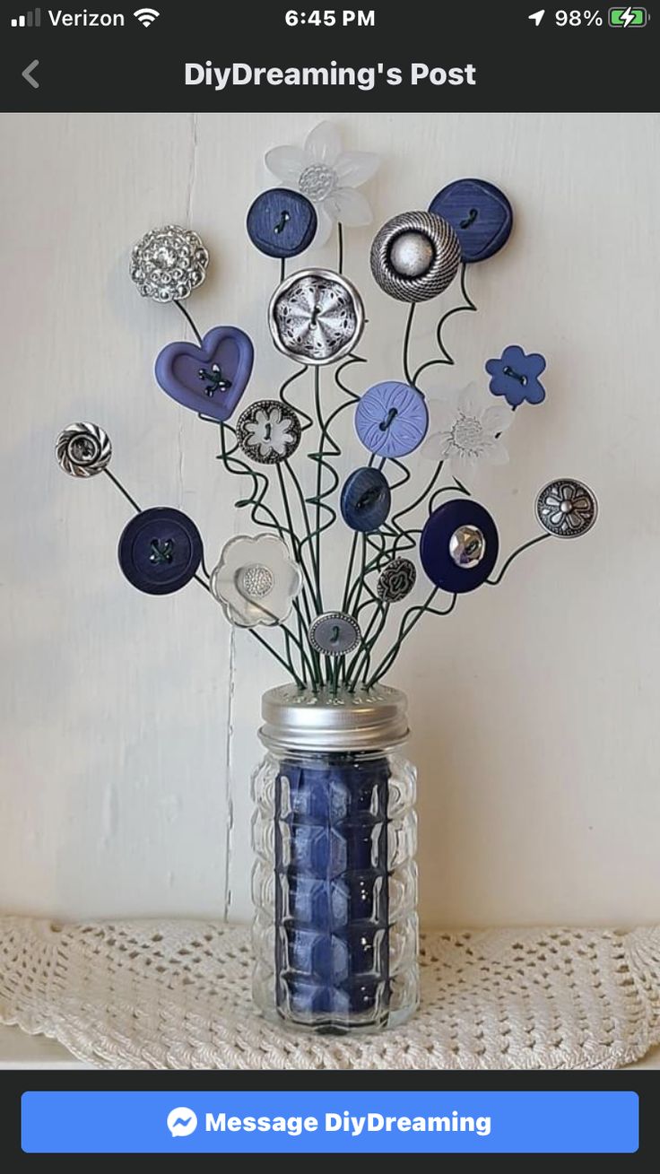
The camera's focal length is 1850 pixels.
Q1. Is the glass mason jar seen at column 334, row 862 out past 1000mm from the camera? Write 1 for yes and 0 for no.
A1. 0

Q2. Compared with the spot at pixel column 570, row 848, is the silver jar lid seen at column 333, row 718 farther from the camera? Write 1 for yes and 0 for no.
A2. 0

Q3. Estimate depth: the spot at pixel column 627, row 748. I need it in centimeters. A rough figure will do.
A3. 59

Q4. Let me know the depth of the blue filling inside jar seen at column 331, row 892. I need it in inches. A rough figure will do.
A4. 20

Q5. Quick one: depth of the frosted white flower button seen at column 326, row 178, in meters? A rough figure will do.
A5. 0.56

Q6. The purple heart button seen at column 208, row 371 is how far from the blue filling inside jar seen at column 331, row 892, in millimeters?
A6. 158

